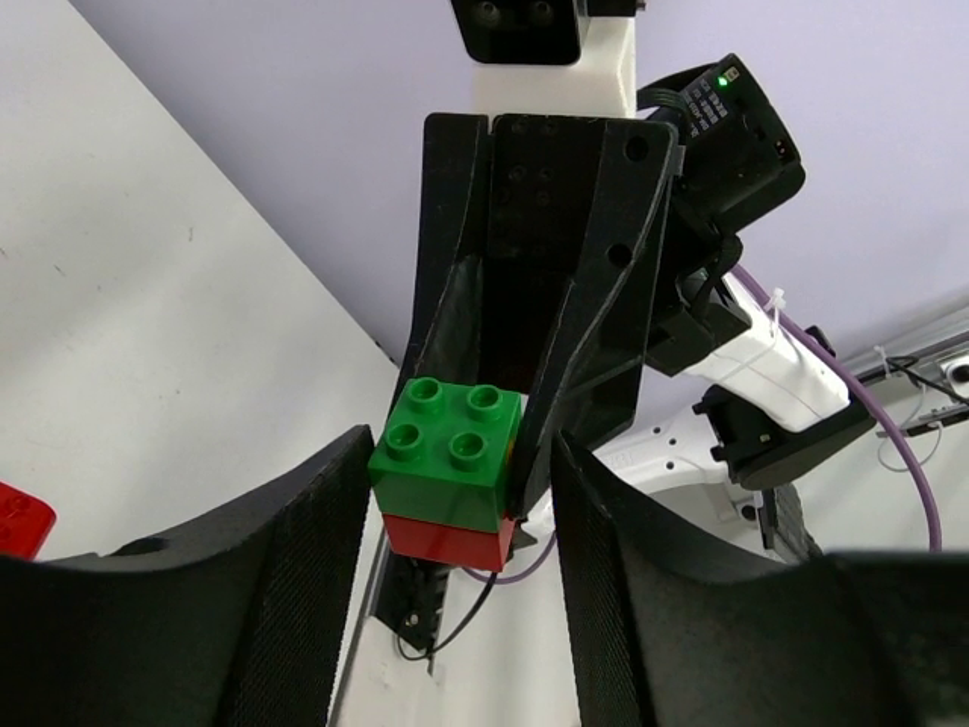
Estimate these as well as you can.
how much further forward from the gripper tips to the red lego at (28, 518)
(Unit: cm) -> 4.0
Tell me the sideways offset of the red lego at (28, 518) relative to the end effector. (Unit: cm) Count right as positive. -> -21.6
